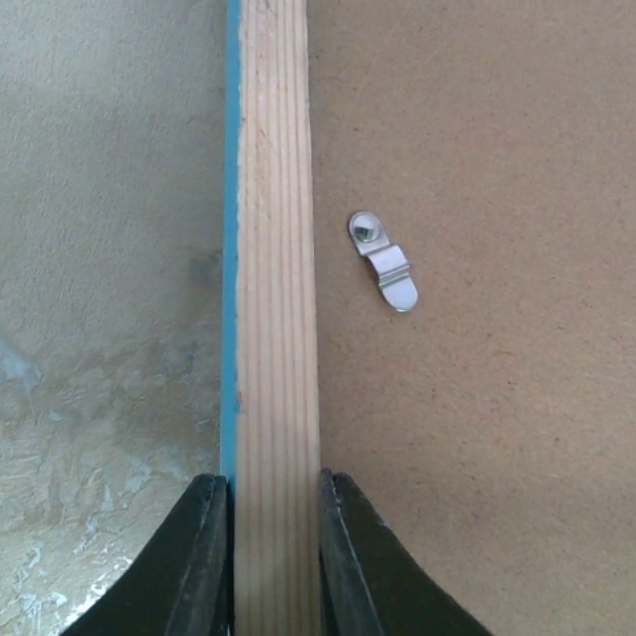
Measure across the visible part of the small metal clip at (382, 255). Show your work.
Real size ≈ 3.6 cm
Opposite edges: (357, 212), (412, 307)
Apparent size = √((412 - 357)² + (307 - 212)²) = 110 px
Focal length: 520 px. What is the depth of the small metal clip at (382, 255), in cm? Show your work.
Depth = focal length · real size / apparent size = 520 · 3.6 / 110 = 17.0 cm
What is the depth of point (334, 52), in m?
0.18
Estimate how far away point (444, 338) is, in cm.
17.5
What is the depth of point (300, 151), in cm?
10.7
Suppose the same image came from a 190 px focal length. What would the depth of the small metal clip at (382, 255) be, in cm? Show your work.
Depth = focal length · real size / apparent size = 190 · 3.6 / 110 = 6.2 cm
